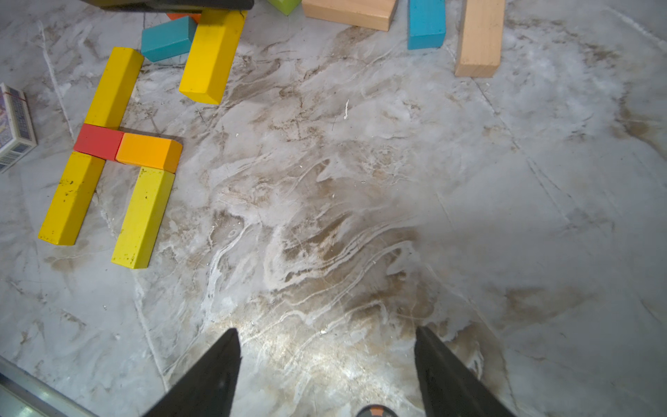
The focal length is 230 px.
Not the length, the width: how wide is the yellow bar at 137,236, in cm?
About 3.3 centimetres, judging by the image.
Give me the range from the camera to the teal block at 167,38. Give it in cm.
Roughly 25.4 centimetres from the viewpoint.
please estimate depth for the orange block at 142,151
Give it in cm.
Maybe 23.3 centimetres.
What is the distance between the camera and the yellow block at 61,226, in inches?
It's roughly 9.3 inches from the lens.
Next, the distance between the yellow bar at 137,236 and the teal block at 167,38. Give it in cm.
Roughly 20.0 centimetres.
